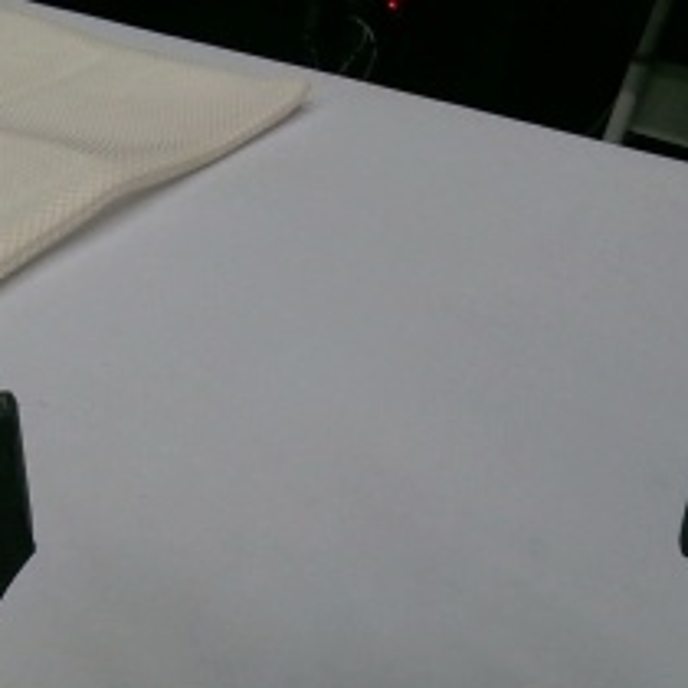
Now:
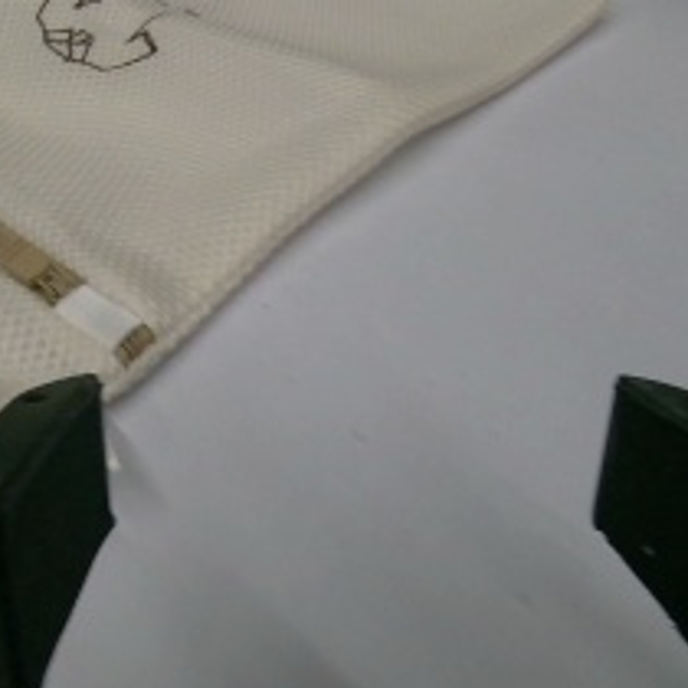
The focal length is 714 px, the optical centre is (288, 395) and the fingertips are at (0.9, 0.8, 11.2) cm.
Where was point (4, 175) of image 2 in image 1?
out of view
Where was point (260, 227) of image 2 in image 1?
out of view
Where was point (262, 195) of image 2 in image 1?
out of view
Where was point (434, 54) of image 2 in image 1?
[156, 137]
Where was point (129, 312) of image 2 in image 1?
out of view
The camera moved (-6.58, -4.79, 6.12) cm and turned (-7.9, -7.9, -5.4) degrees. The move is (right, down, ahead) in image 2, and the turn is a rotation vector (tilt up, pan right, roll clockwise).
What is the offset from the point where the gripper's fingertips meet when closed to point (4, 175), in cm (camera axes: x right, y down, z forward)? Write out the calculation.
Match in image 1: out of view, so can't triangulate
Estimated depth ~ 23.9 cm
Right of the camera = (x - centre x) * depth / focal length = (4 - 288) * 23.9 / 714 = -9.5 cm
Down from the camera = (y - centre y) * depth / focal length = (175 - 395) * 23.9 / 714 = -7.4 cm
Offset = (right, down, depth) - fingertips = (-9.5, -7.4, 23.9) - (0.9, 0.8, 11.2) = (-10.4, -8.2, 12.7) cm
Would the fingertips close on that exact spot? no
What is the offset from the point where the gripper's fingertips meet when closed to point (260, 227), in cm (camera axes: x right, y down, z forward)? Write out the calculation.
Match in image 1: out of view, so can't triangulate
Estimated depth ~ 22.0 cm
Right of the camera = (x - centre x) * depth / focal length = (260 - 288) * 22.0 / 714 = -0.9 cm
Down from the camera = (y - centre y) * depth / focal length = (227 - 395) * 22.0 / 714 = -5.2 cm
Offset = (right, down, depth) - fingertips = (-0.9, -5.2, 22.0) - (0.9, 0.8, 11.2) = (-1.8, -6.0, 10.8) cm
Would the fingertips close on that exact spot? no
